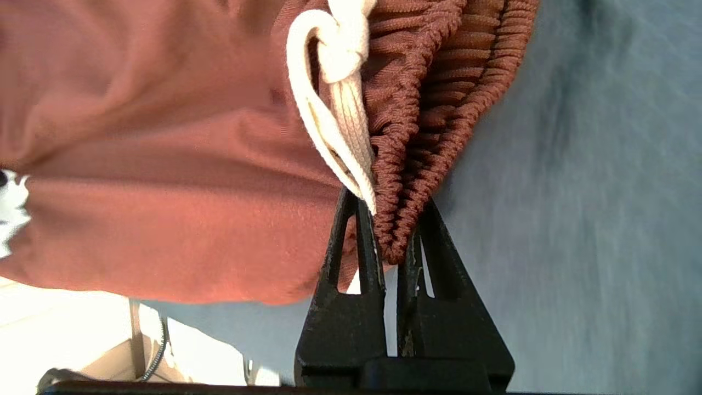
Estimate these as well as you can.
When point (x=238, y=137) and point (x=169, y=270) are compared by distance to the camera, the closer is point (x=238, y=137).
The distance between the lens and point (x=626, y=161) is 102 millimetres.
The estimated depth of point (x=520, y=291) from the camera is 127 millimetres.
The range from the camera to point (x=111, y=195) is 204 millimetres.
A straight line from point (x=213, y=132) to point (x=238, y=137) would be 16 millimetres long.
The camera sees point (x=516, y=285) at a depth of 127 millimetres.
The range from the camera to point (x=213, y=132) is 165 millimetres.
